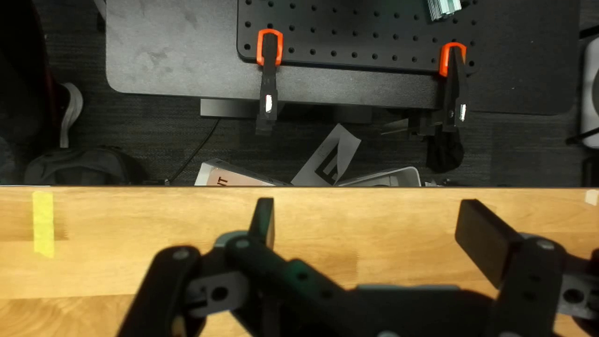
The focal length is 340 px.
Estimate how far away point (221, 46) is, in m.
0.474
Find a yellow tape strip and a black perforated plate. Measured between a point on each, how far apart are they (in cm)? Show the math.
Yellow tape strip: at (43, 224), depth: about 45.5 cm
Black perforated plate: at (344, 45), depth: about 48.6 cm
Difference across the image: about 47.3 cm
Depth difference = 48.6 - 45.5 = 3.1 cm
Total distance = sqrt(difference across the image^2 + depth difference^2) = sqrt(47.3^2 + 3.1^2) = 47.4 cm
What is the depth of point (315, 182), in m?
1.348
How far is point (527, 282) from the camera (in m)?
0.089
